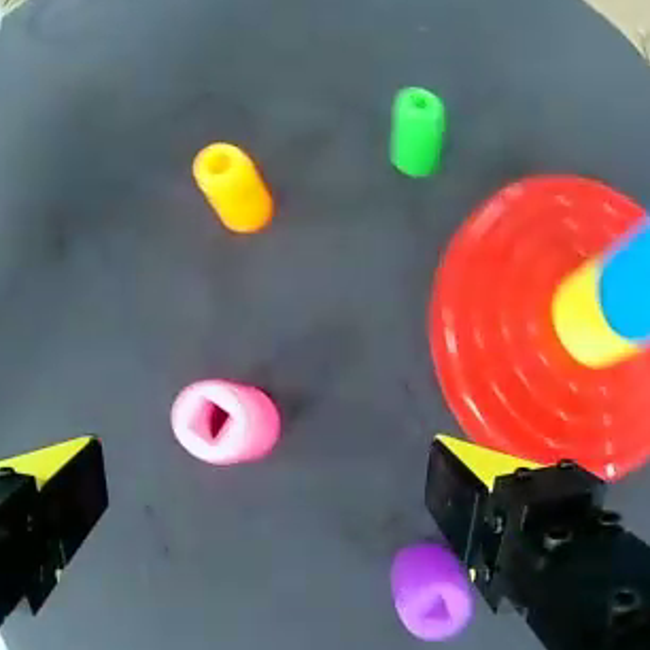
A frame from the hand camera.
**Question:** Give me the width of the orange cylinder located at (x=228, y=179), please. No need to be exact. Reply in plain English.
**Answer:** Around 31 millimeters, I'd say.

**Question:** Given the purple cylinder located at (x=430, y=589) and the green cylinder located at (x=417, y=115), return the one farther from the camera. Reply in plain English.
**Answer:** I think the green cylinder.

